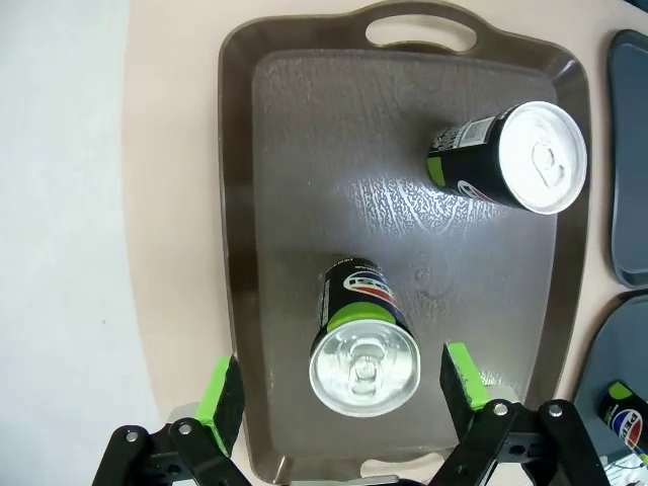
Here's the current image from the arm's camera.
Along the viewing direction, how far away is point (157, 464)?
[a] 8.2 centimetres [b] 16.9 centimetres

[a] 8.2 centimetres

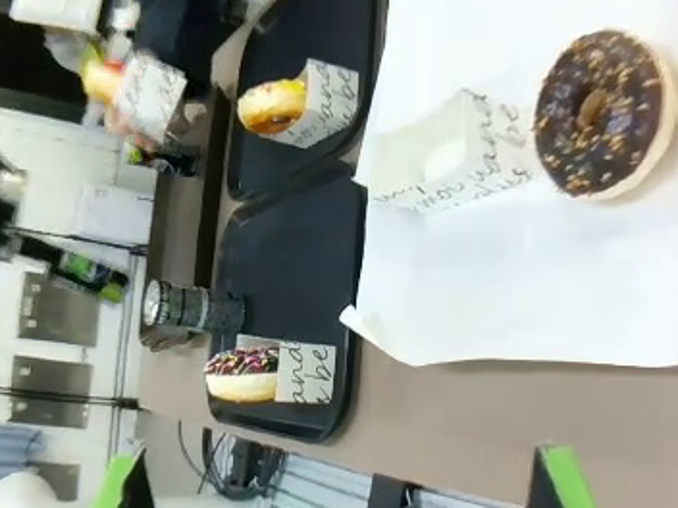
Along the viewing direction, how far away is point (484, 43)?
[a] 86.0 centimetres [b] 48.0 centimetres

[b] 48.0 centimetres

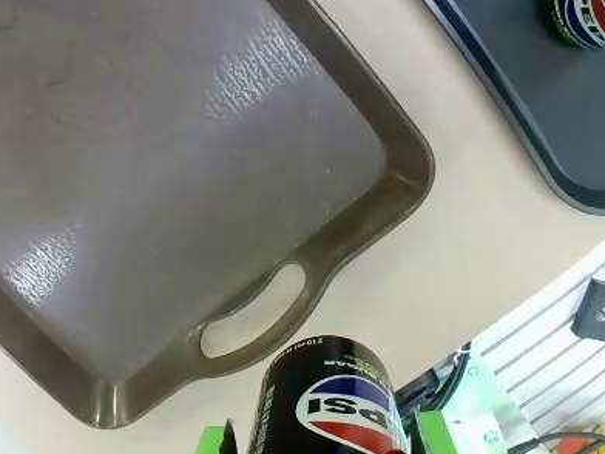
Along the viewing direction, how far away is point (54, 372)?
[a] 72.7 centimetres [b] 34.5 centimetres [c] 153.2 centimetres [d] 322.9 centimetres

[b] 34.5 centimetres

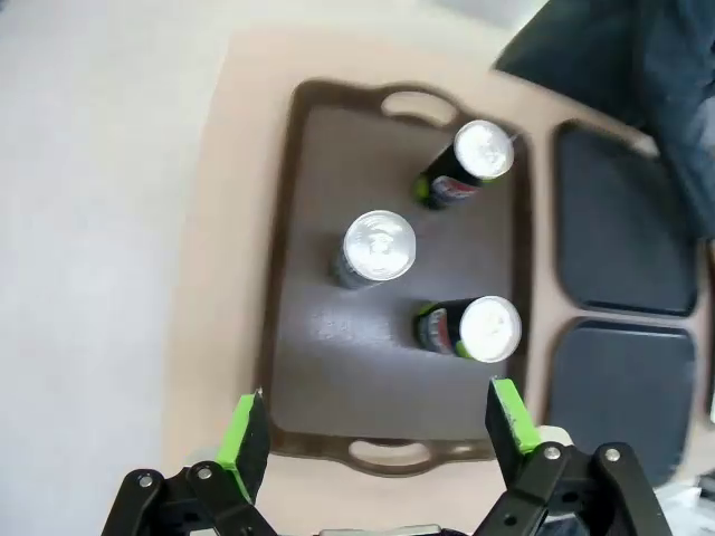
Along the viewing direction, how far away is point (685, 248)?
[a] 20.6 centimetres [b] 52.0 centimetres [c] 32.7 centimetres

[b] 52.0 centimetres

